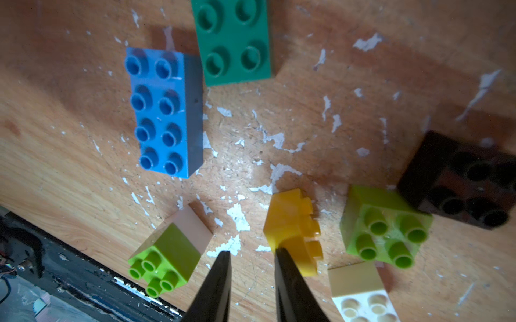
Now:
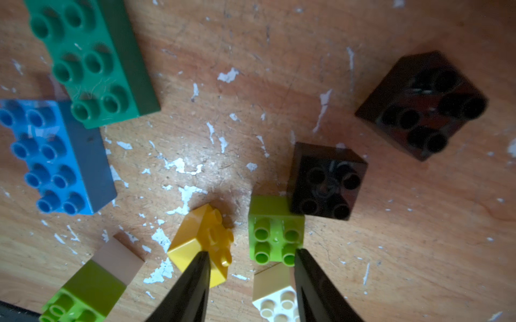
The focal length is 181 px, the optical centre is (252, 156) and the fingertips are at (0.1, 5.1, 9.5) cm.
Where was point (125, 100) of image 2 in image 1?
[262, 57]
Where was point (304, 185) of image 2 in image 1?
[456, 181]
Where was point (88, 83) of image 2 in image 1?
[226, 34]
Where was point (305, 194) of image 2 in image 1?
[452, 191]
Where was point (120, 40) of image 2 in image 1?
out of view
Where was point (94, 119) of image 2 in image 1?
[222, 75]
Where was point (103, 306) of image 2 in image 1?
[184, 270]
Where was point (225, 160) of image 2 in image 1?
[333, 140]
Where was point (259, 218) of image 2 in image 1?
[370, 210]
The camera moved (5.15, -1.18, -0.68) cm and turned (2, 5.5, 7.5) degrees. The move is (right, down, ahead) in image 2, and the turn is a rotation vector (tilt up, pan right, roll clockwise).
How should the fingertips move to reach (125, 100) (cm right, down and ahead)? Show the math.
Match in image 1: (262, 57)
Lens distortion: small
Without the rotation = (262, 57) rotated by (-2, -5.5, -7.5) degrees = (232, 65)
Shift in x = 232 − 125 = 107 px
Pixels from centre = 232 − 252 = -20 px
Depth = (focal length × move right − pixels from centre × move ahead) / shift = (181 × 5.15 − (-20) × (-0.68)) / 107 = (932.15 − 13.6) / 107 = 918.55 / 107 = 8.6 cm
Right of the camera ≈ -6.0 cm
Down from the camera ≈ -2.5 cm
From the fingertips = (right, down, depth) − fingertips = (-6.0, -2.5, 8.6) − (0.1, 5.1, 9.5) = (-6.1, -7.6, -0.9) cm
Is that point where the fingertips would close? no
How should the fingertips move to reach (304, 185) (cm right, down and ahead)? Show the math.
Match in image 1: (456, 181)
Lens distortion: small
Without the rotation = (456, 181) rotated by (-2, -5.5, -7.5) degrees = (422, 161)
Shift in x = 422 − 304 = 118 px
Pixels from centre = 422 − 252 = 170 px
Depth = (focal length × move right − pixels from centre × move ahead) / shift = (181 × 5.15 − 170 × (-0.68)) / 118 = (932.15 − (-115.6)) / 118 = 1047.75 / 118 = 8.9 cm
Right of the camera = (x − centre x) × depth / focal length = (304 − 252) × 8.9 / 181 = 2.6 cm
Down from the camera = (y − centre y) × depth / focal length = (185 − 156) × 8.9 / 181 = 1.4 cm
From the fingertips = (right, down, depth) − fingertips = (2.6, 1.4, 8.9) − (0.1, 5.1, 9.5) = (2.5, -3.7, -0.6) cm
Is that point where the fingertips would close? no
